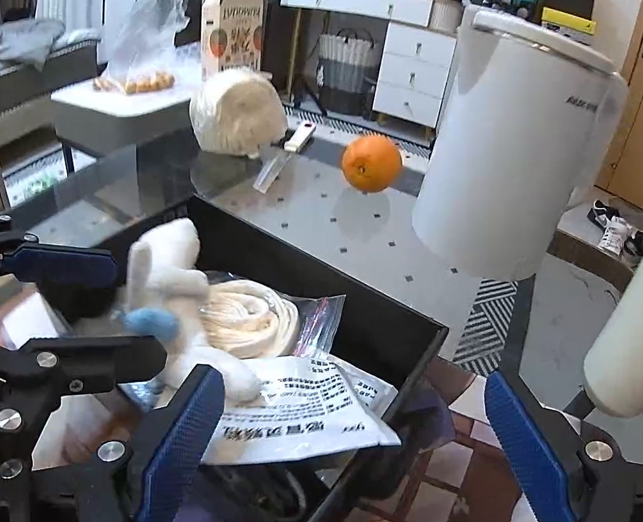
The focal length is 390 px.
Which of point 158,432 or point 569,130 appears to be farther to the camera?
point 569,130

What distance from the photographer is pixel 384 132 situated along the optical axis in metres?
1.900

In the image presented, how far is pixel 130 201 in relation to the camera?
36.7 cm

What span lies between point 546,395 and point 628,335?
0.072 m

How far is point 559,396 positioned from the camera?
0.229 m

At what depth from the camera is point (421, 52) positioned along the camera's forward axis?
63.75 inches

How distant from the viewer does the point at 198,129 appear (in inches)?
17.46

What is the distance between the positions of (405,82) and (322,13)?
0.828 meters

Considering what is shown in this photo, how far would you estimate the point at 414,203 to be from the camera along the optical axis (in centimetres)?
42.8

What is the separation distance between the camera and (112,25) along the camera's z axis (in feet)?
7.988

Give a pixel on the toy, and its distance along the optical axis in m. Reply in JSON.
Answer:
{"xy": [174, 300], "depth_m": 0.162}

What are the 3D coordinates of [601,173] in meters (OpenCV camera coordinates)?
(1.601, -0.520, 1.806)

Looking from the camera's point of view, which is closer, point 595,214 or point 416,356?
point 416,356

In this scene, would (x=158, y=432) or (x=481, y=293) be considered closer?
(x=158, y=432)

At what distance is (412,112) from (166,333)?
1.902m

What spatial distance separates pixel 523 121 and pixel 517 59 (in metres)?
0.048

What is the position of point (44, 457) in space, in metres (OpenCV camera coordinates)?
(-0.156, 0.105, 0.156)

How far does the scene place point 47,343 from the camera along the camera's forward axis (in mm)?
100
